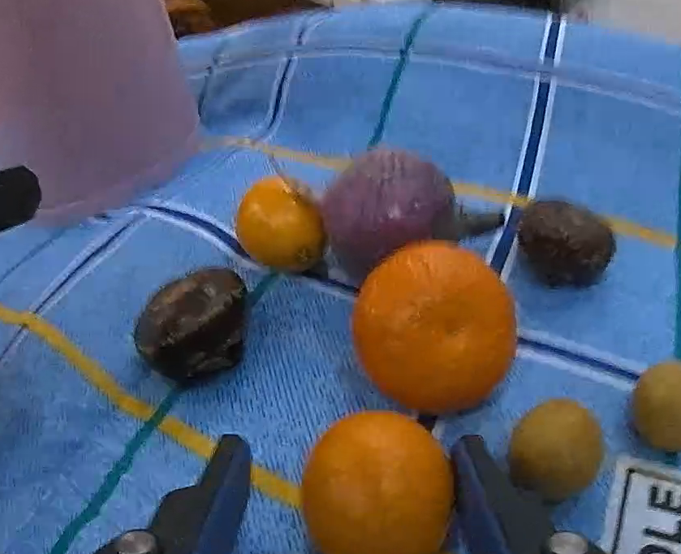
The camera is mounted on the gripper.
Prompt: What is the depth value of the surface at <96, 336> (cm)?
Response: 17 cm

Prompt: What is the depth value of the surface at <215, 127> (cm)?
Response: 32 cm

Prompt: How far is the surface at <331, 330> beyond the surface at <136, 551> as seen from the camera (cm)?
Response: 10 cm

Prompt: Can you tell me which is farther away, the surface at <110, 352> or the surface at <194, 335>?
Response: the surface at <110, 352>

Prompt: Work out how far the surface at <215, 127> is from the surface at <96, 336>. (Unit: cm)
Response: 19 cm

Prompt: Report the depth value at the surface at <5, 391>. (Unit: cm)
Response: 15 cm

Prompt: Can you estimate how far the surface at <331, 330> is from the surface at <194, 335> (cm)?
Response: 5 cm

